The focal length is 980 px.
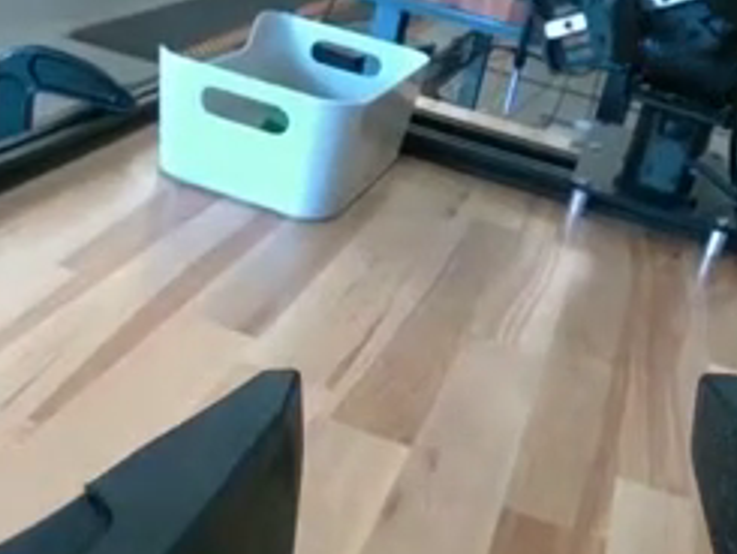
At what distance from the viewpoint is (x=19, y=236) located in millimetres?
526

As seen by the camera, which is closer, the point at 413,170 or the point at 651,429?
the point at 651,429

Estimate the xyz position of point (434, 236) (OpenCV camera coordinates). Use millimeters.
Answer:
(44, -27, 639)

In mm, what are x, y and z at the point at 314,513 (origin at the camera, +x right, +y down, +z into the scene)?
(-20, 89, 373)

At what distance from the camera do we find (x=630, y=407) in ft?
1.597

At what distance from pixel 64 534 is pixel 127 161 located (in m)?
0.605

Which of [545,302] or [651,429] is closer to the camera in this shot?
[651,429]

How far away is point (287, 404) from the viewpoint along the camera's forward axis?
9.7cm

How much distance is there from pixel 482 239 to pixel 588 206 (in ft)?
0.443

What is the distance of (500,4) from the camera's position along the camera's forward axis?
1787 mm

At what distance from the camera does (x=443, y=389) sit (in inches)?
18.57

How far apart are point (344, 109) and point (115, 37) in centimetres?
397.6

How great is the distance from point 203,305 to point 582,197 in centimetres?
34.8

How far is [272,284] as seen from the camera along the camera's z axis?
536 millimetres

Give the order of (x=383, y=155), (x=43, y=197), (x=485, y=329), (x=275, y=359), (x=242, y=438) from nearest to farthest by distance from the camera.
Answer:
1. (x=242, y=438)
2. (x=275, y=359)
3. (x=485, y=329)
4. (x=43, y=197)
5. (x=383, y=155)

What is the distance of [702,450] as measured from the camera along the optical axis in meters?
0.104

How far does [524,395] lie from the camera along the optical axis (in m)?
0.480

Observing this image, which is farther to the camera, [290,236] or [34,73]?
[34,73]

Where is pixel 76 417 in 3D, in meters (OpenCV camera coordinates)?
(-0.116, 0.056, 0.400)

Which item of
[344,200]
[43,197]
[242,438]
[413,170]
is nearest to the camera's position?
[242,438]

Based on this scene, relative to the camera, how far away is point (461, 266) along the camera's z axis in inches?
23.86

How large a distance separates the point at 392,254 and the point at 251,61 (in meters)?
0.228

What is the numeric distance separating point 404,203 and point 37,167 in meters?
0.241
